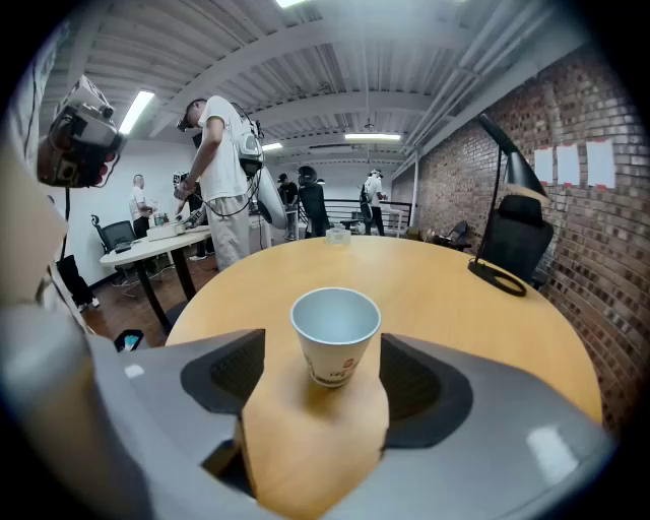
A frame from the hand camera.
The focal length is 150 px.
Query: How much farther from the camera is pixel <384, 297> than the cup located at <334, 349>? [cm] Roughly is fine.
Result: My estimate is 18 cm.
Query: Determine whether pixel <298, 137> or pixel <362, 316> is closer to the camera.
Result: That's pixel <362, 316>.
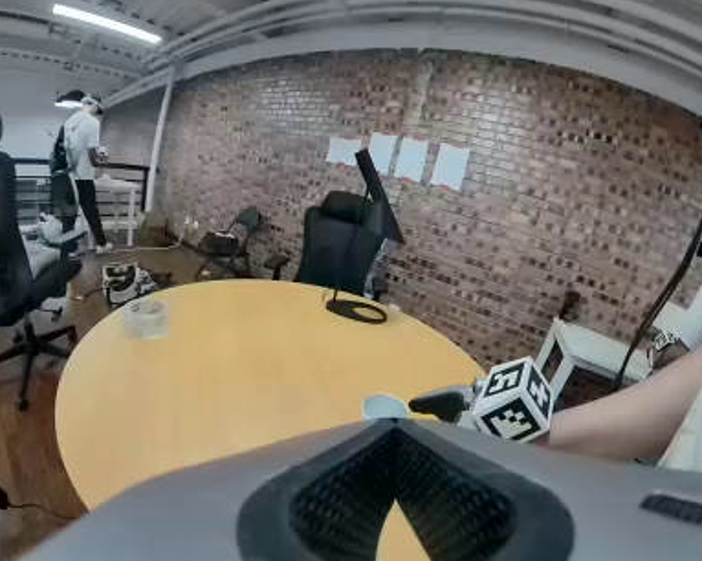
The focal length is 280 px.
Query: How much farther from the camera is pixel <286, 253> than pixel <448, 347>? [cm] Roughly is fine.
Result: My estimate is 180 cm.
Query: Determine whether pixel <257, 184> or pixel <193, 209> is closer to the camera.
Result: That's pixel <257, 184>.
